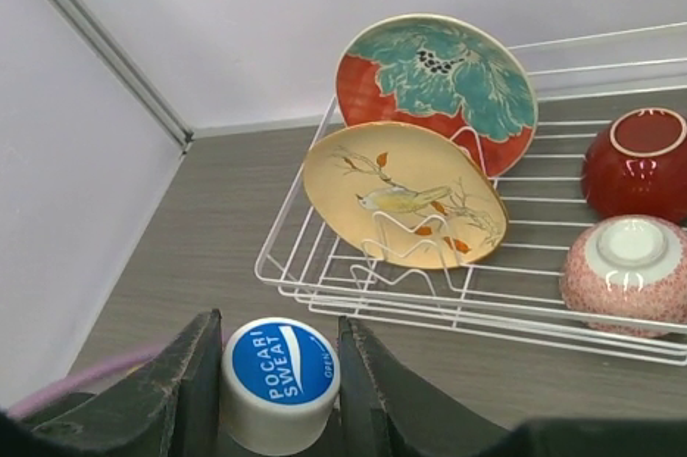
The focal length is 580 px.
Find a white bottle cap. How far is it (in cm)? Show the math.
Position in the image: (280, 390)
Endpoints: (280, 318), (280, 454)
Size in pixels = 454 - 318 = 136 px
Physical size: about 3.2 cm
Depth = focal length * physical size / size in pixels = 580 * 3.2 / 136 = 13.6 cm
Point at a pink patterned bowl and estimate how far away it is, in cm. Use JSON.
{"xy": [633, 265], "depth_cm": 45.3}
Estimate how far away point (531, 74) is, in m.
0.64
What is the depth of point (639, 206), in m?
0.51
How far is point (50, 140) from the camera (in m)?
0.87
